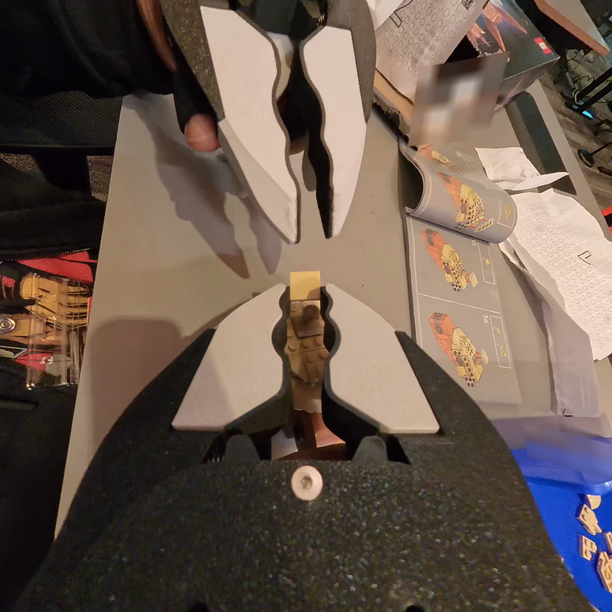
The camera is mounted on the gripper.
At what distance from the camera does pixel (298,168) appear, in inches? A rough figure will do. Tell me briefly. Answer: Pixel (298,168) appears at a camera distance of 10 inches.
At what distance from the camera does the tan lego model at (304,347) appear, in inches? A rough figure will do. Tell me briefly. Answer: The tan lego model at (304,347) appears at a camera distance of 5 inches.
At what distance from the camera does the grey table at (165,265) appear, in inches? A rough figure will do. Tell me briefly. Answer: The grey table at (165,265) appears at a camera distance of 7 inches.
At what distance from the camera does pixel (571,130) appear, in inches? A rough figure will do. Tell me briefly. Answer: Pixel (571,130) appears at a camera distance of 120 inches.
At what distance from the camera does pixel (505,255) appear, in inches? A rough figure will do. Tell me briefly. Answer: Pixel (505,255) appears at a camera distance of 13 inches.
